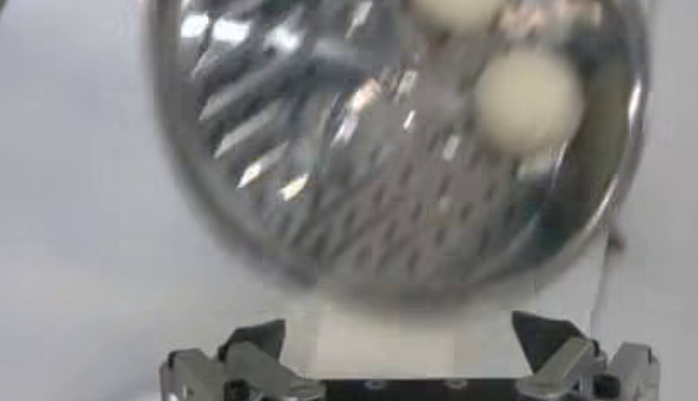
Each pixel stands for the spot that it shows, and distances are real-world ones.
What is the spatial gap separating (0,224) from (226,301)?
0.586 ft

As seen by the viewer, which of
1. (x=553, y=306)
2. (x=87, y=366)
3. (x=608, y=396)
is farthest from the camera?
(x=553, y=306)

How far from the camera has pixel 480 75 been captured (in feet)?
1.173

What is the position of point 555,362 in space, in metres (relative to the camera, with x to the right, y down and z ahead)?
(0.065, 0.051, 0.172)

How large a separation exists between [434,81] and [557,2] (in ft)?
0.318

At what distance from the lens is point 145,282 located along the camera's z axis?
1.504 feet

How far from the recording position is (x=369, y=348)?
0.343m

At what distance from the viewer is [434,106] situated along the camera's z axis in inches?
13.93

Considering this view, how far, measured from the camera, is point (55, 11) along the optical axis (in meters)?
0.464

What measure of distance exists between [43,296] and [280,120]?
0.819 ft

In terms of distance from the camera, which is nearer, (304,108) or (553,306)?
(304,108)

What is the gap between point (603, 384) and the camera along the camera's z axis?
15.7 centimetres

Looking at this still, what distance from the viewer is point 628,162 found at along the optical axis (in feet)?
1.104

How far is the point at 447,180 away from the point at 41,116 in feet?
1.066

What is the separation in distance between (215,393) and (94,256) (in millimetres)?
338

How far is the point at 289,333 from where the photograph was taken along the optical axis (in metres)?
0.482

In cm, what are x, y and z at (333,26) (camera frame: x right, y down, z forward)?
(-0.9, -10.7, 34.5)

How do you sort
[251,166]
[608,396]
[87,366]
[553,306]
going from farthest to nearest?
[553,306], [87,366], [251,166], [608,396]

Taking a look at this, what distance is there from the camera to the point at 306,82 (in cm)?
34.1

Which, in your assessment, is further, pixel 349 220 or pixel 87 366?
pixel 87 366

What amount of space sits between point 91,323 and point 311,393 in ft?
1.142

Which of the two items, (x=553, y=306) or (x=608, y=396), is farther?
(x=553, y=306)

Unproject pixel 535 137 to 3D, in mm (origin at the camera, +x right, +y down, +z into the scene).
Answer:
(115, -39, 343)
